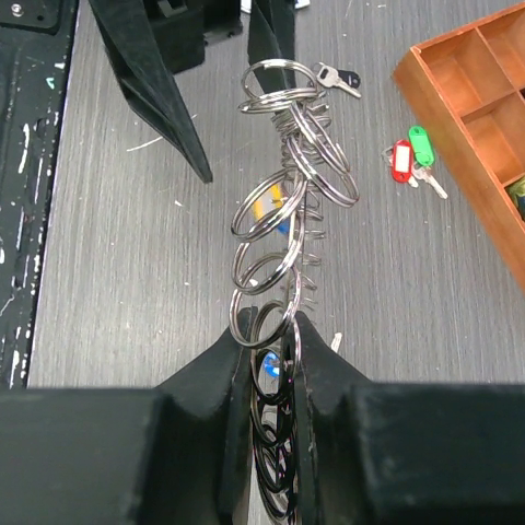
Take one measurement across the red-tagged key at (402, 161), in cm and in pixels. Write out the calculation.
Actual size ≈ 4.8 cm
Edges: (402, 140), (402, 183)
Apparent size = 183 - 140 = 43 px
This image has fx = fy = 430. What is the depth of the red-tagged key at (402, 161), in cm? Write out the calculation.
Depth = focal length × actual size / apparent size = 430 × 4.8 / 43 = 48.0 cm
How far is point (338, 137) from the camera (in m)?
0.46
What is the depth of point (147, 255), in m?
0.40
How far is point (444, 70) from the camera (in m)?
0.50
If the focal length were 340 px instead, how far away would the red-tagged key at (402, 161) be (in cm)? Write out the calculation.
Depth = focal length × actual size / apparent size = 340 × 4.8 / 43 = 38.0 cm
